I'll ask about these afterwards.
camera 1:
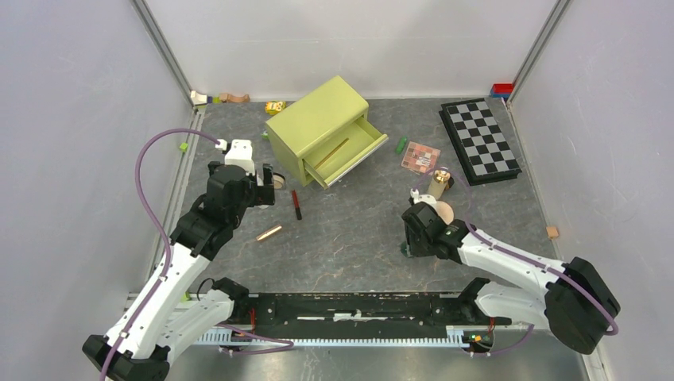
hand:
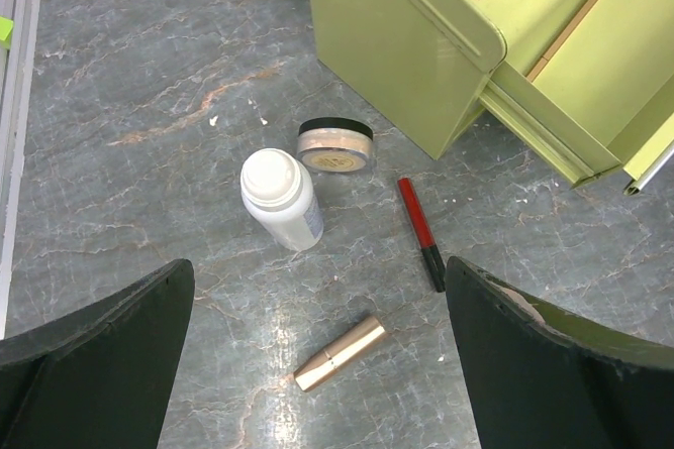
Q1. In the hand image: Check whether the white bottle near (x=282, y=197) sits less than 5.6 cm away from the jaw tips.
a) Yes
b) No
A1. b

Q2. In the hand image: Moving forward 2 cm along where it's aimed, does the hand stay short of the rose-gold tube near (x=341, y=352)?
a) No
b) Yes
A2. b

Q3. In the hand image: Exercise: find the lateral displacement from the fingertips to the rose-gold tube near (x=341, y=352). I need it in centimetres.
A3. right 1.6 cm

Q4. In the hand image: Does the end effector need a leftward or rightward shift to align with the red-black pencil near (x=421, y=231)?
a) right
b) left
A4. a

